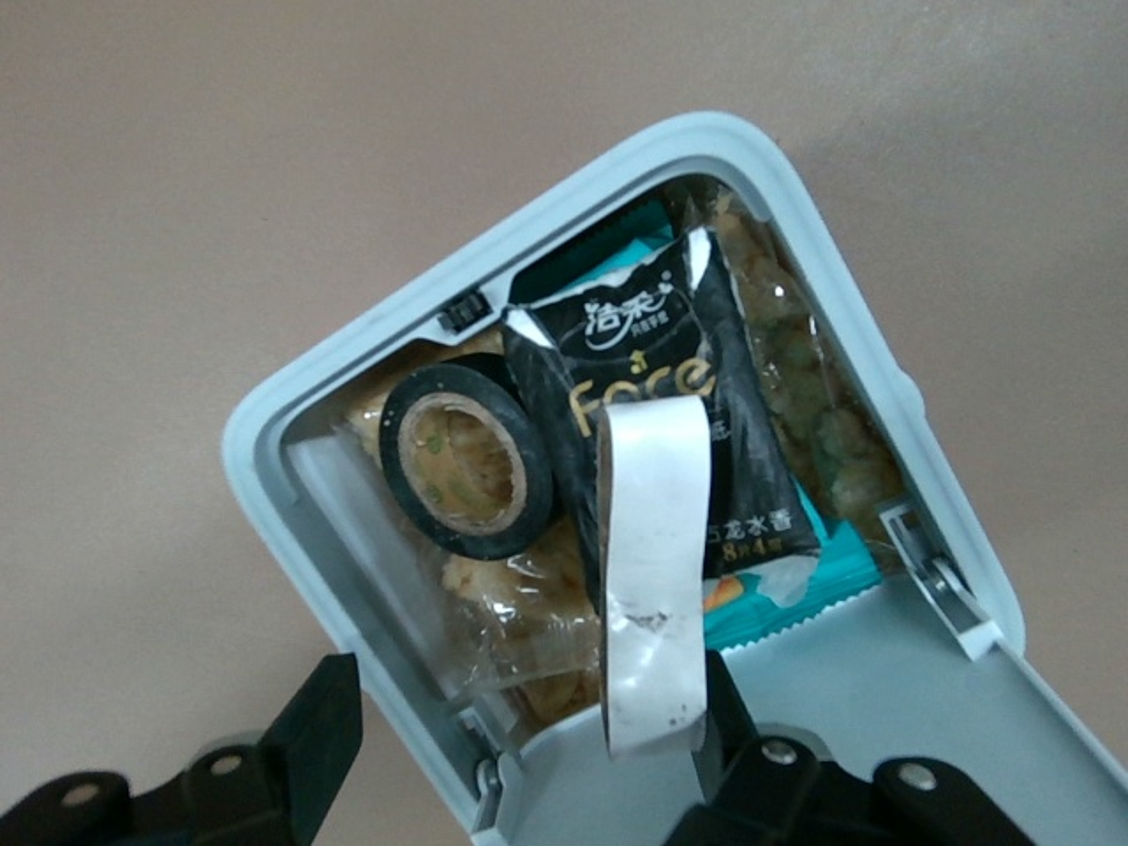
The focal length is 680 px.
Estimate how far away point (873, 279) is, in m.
0.25
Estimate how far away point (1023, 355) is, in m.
0.24
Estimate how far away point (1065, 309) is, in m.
0.24
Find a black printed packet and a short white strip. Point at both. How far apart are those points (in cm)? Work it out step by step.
Black printed packet: at (653, 378), depth ≈ 14.4 cm
Short white strip: at (653, 563), depth ≈ 12.6 cm
Offset in the image plane ≈ 3.5 cm
Depth offset = 14.4 − 12.6 = 1.8 cm
Straight-line distance = √(offset in the image plane² + depth offset²) = √(3.5² + 1.8²) = 3.9 cm
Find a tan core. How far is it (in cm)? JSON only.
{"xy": [464, 464], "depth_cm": 18.2}
